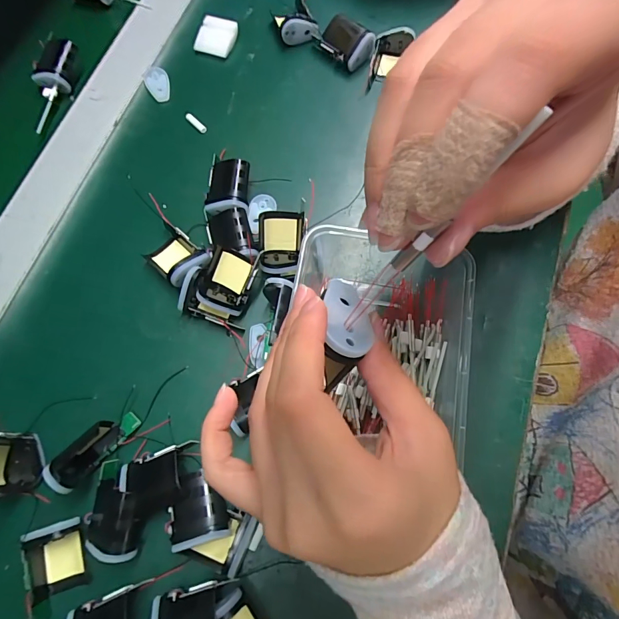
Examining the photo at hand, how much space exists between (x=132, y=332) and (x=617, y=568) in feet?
1.062

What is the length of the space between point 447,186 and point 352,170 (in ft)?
0.843

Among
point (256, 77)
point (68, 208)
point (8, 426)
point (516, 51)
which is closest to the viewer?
point (516, 51)

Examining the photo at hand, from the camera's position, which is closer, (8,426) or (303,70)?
(8,426)

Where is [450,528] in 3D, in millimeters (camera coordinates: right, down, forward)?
(50, 78, 134)

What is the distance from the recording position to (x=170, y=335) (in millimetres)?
290

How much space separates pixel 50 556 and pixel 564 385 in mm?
370

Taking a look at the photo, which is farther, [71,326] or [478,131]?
[71,326]

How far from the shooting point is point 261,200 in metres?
0.317

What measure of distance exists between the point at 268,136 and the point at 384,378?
27.9 centimetres

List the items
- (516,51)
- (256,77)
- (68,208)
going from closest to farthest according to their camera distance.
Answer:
(516,51)
(68,208)
(256,77)

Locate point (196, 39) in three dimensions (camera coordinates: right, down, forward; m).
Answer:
(-0.111, -0.263, 0.368)

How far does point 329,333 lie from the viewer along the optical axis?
13.6 cm

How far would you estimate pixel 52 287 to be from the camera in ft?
0.981

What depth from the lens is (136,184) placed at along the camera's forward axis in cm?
31.8

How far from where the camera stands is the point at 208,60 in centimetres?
36.6

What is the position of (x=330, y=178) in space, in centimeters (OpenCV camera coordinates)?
(1.8, -11.5, 32.9)

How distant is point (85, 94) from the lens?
1.151 ft

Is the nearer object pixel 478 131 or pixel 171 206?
pixel 478 131

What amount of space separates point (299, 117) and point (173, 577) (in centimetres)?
37.3

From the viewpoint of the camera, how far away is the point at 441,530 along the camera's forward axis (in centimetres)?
13.3

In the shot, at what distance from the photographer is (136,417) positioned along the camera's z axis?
27.1 centimetres

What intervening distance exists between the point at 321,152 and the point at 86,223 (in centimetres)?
20.9
